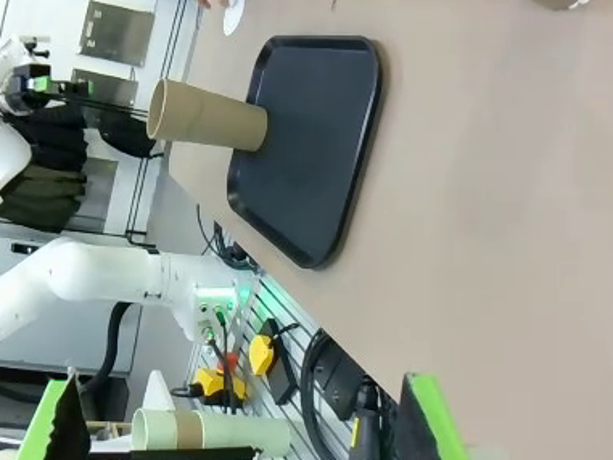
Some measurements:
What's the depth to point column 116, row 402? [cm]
It's 470.9 centimeters away.
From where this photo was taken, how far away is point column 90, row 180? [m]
4.317 meters or so.
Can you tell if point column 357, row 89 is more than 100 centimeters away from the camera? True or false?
False
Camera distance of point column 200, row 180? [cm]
Somewhere near 105.7 centimeters.
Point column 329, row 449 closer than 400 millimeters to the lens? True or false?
False
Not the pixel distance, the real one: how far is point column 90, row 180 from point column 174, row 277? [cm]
My estimate is 354.5 centimeters.
